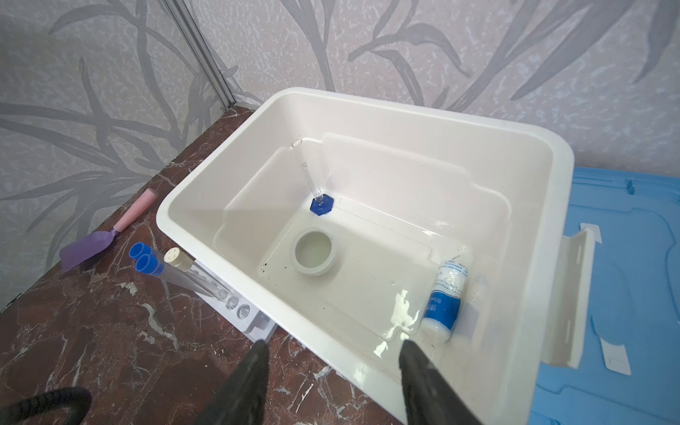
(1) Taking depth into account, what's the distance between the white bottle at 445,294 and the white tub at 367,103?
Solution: Roughly 22.7 centimetres.
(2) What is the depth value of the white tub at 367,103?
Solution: Roughly 27.5 centimetres.
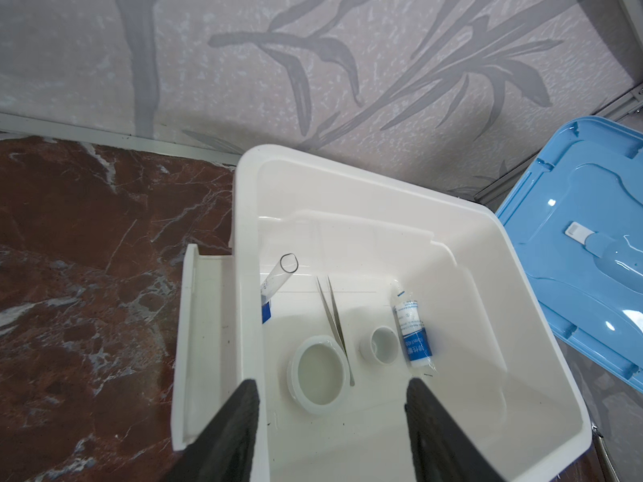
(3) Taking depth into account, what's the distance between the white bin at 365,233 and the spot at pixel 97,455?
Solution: Roughly 29.5 centimetres.
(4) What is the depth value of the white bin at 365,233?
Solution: Roughly 31.8 centimetres.
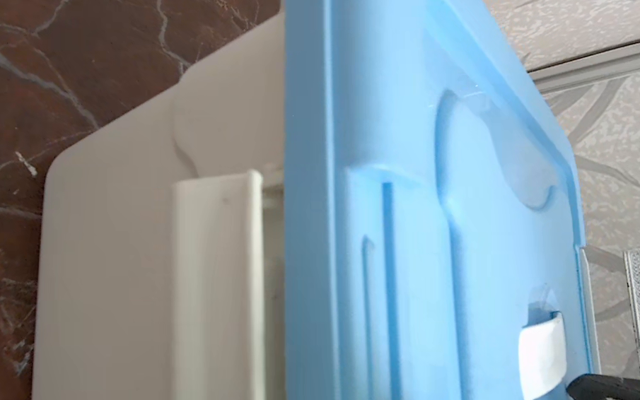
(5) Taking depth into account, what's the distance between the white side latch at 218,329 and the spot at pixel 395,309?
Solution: Roughly 3.4 centimetres.
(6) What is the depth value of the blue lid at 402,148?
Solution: Roughly 9.9 centimetres.
